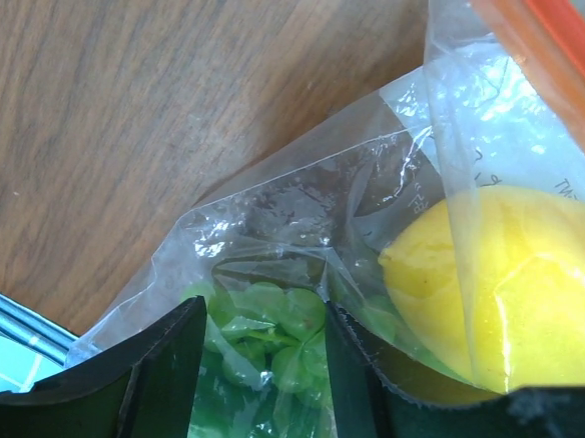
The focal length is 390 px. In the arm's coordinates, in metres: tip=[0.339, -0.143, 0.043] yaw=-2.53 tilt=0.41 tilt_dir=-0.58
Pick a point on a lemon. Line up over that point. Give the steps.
Lemon: at (521, 304)
Where the gripper would land: (270, 289)
Gap right in the image: about 0.085 m
Gap up in the image: about 0.016 m, after correcting for the viewing angle (in raw pixels, the point is below the landing spot)
Image right, in the arm's axes = (cos(yaw), sin(yaw)) = (cos(-2.53), sin(-2.53)) = (-0.819, -0.574)
Image up, in the arm's axes = (-sin(yaw), cos(yaw)) = (0.574, -0.819)
Move = gap right * image right + gap up * image up = 0.085 * (-0.819, -0.574) + 0.016 * (0.574, -0.819) = (-0.060, -0.062) m
New position = tip + move = (0.339, -0.143) + (-0.060, -0.062) = (0.279, -0.205) m
Length of the move = sqrt((-0.060)^2 + (-0.062)^2) = 0.086 m
Lined up before the move (within 0.02 m)? 0.086 >= 0.02, so no
